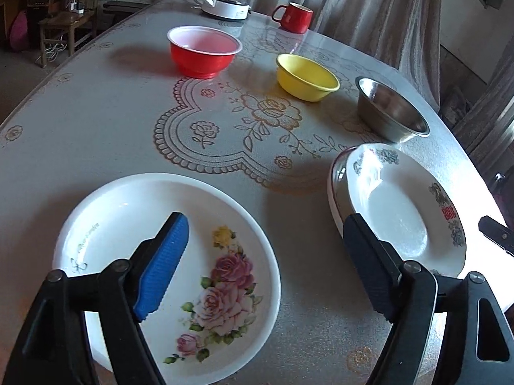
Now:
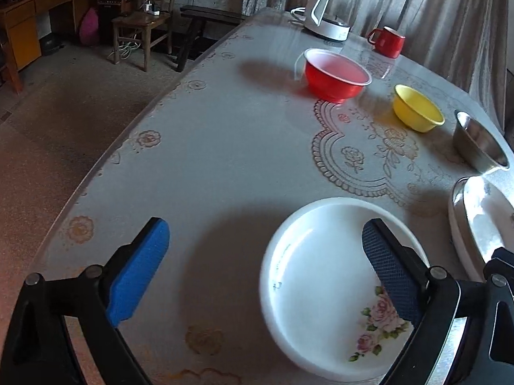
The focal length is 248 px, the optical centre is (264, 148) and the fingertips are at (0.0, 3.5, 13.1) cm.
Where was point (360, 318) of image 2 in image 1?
[182, 315]
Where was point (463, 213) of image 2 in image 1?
[344, 186]
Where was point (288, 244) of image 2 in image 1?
[95, 224]
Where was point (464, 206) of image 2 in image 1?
[346, 178]
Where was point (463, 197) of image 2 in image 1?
[346, 168]
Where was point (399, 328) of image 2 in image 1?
[235, 332]
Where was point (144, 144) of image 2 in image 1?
[9, 138]
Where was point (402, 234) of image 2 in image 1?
[236, 215]
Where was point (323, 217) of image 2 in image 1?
[132, 195]
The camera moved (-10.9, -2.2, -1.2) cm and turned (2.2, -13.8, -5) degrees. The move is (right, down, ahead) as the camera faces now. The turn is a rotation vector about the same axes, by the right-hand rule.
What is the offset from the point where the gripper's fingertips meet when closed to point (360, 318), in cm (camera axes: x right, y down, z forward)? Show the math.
Match in image 1: (182, 315)
Lens distortion: too large to triangulate
Depth ≈ 15.0 cm
Right of the camera ≈ 7.6 cm
Down from the camera ≈ 13.4 cm
From the fingertips = (right, down, depth) − fingertips = (7.6, 13.4, 15.0) − (0.0, 3.5, 13.1) = (7.6, 9.9, 1.9) cm
Between the fingers? no
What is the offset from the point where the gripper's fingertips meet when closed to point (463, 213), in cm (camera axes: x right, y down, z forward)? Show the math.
Match in image 1: (344, 186)
Lens distortion: too large to triangulate
Depth ≈ 21.2 cm
Right of the camera ≈ 23.2 cm
Down from the camera ≈ 7.6 cm
From the fingertips = (right, down, depth) − fingertips = (23.2, 7.6, 21.2) − (0.0, 3.5, 13.1) = (23.2, 4.1, 8.1) cm
Between the fingers? no
